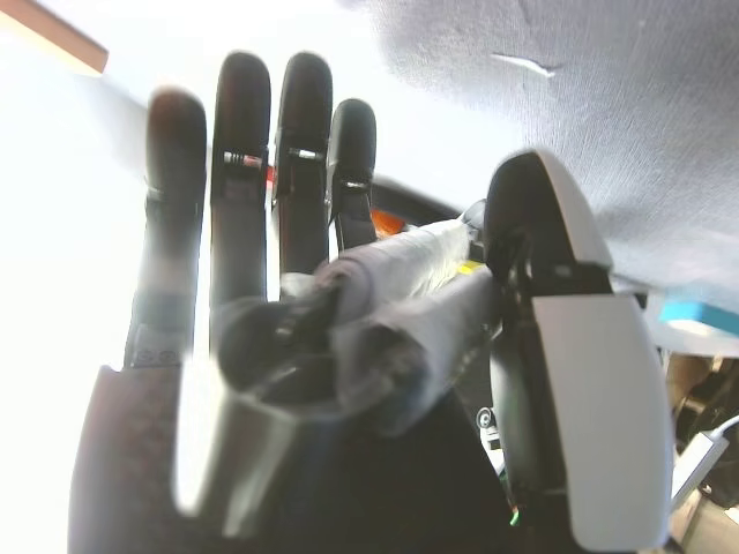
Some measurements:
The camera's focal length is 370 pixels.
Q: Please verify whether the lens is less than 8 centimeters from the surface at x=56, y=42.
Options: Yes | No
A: No
